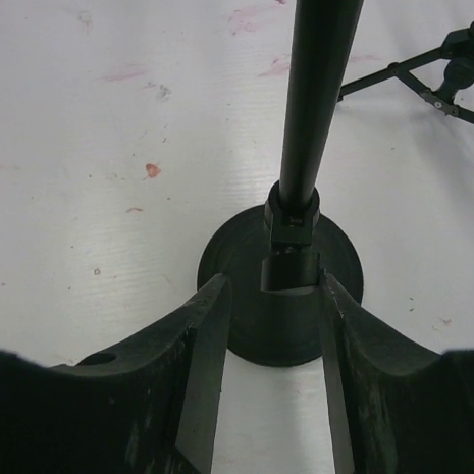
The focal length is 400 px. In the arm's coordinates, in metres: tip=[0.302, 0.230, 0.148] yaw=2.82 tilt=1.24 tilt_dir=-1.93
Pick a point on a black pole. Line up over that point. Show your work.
Black pole: pixel (329, 9)
Spot straight below the gripper: (273, 284)
Error right in the image ≈ 0.004 m
Error up in the image ≈ 0.026 m
Image right, in the arm's axes = (cos(yaw), sin(yaw)) = (cos(2.82), sin(2.82)) = (-0.949, 0.316)
Image up, in the arm's axes = (-sin(yaw), cos(yaw)) = (-0.316, -0.949)
Move = error right · image right + error up · image up = 0.004 · (-0.949, 0.316) + 0.026 · (-0.316, -0.949) = (-0.012, -0.023) m
Target = tip + move = (0.302, 0.230) + (-0.012, -0.023) = (0.290, 0.207) m
Length of the move = √((-0.012)² + (-0.023)²) = 0.026 m
Lined up before moving (within 0.02 m)? 0.026 ≥ 0.02, so no
